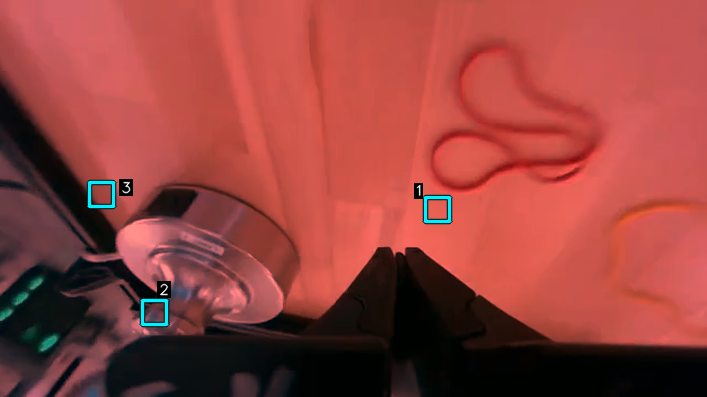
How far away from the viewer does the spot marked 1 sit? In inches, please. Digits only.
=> 8.0
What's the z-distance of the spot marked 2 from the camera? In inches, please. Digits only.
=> 8.5
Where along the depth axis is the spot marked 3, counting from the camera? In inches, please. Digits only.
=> 10.3
